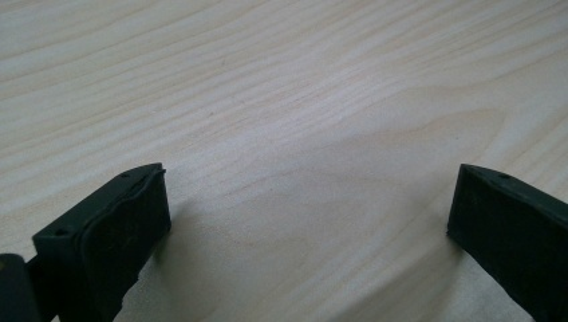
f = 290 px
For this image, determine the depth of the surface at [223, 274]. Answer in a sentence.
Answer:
Looking through the camera, the surface at [223, 274] is about 0.089 m away.
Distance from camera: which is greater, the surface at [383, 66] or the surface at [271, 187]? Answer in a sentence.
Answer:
Out of the surface at [383, 66] and the surface at [271, 187], the one further from the camera is the surface at [383, 66].
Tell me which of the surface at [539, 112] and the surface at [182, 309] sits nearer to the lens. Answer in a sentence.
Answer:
From the camera's viewpoint, the closer of the surface at [539, 112] and the surface at [182, 309] is the surface at [182, 309].
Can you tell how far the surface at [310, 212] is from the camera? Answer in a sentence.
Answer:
The camera is separated from the surface at [310, 212] by 0.097 m.
